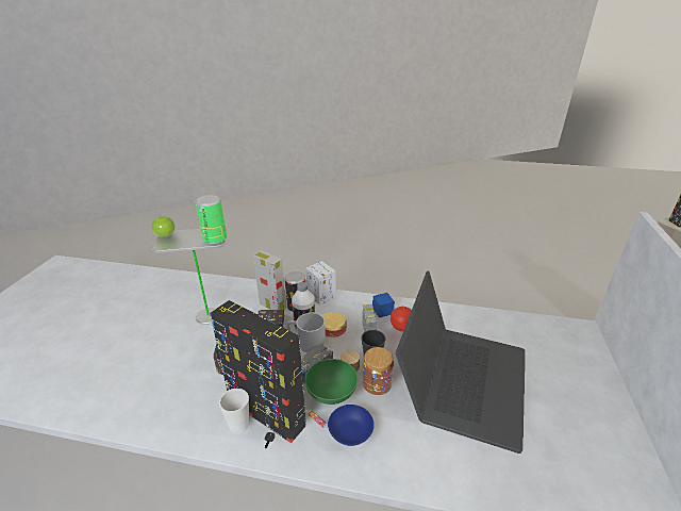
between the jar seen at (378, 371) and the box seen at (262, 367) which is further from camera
The jar
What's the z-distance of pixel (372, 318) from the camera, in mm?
1223 mm
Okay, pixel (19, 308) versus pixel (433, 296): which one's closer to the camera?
Pixel (433, 296)
